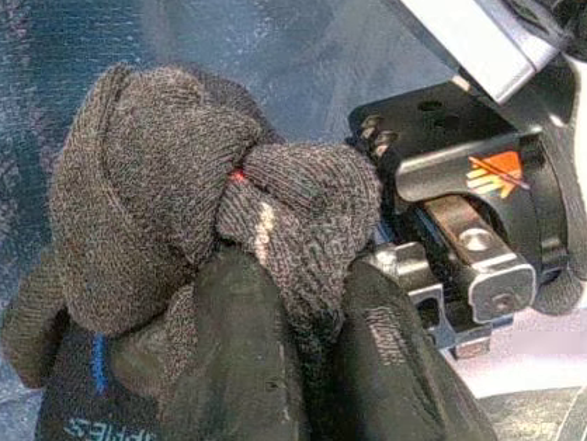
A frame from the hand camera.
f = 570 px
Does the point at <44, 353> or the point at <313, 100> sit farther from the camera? The point at <313, 100>
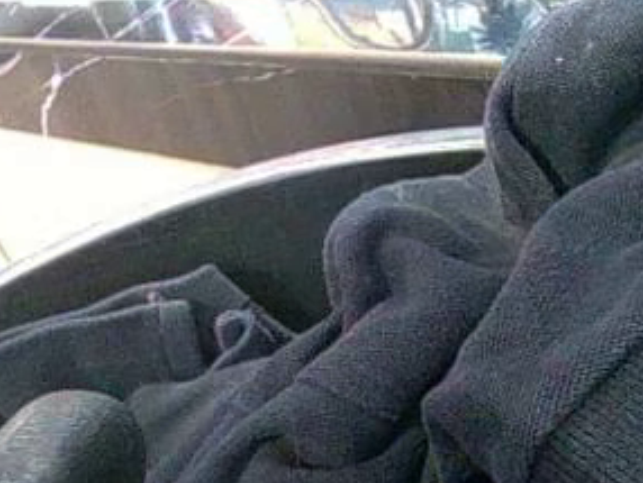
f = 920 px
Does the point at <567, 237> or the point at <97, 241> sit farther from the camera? The point at <97, 241>
